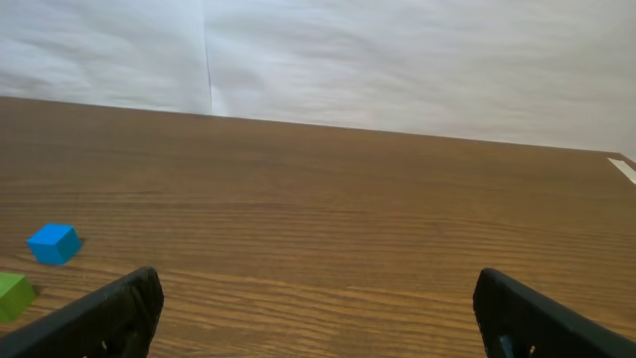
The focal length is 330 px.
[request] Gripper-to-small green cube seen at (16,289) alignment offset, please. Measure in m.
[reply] Slide 0.239 metres left and 0.122 metres down.
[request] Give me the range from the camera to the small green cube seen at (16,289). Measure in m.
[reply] Depth: 0.255 metres.
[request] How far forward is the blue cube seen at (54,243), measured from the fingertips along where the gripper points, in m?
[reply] Estimated 0.157 metres.
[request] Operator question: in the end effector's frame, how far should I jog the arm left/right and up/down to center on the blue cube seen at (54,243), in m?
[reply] You'd move 0.244 metres left and 0.116 metres down.
